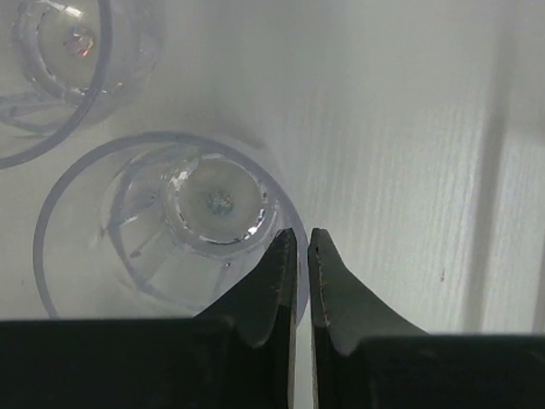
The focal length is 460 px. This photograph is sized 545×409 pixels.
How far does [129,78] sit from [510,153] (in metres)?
0.186

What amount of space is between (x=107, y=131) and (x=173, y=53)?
0.049 meters

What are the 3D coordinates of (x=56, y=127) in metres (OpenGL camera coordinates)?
(-0.101, 0.036, -0.219)

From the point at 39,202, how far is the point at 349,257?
155 millimetres

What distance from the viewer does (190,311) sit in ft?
0.795

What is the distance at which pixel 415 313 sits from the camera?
239mm

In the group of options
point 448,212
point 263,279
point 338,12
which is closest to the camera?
point 263,279

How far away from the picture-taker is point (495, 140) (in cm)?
21.5

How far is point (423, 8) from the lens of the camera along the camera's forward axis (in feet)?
0.658

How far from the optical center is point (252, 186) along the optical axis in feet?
0.732

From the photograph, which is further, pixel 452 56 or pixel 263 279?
pixel 452 56

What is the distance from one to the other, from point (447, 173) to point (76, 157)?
18.0cm

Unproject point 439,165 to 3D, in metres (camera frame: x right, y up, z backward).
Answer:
(0.082, 0.019, -0.219)

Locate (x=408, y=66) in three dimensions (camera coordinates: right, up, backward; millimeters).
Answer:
(64, 65, -207)

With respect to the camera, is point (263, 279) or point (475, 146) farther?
point (475, 146)

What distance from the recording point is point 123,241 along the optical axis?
235mm

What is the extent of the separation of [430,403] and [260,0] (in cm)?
20.2

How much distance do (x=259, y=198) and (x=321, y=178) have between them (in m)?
0.032

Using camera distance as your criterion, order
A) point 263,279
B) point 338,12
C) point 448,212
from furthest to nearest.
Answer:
1. point 448,212
2. point 338,12
3. point 263,279

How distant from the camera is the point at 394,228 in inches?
8.95

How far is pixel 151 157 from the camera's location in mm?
221

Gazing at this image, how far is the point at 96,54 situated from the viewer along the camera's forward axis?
0.210 meters
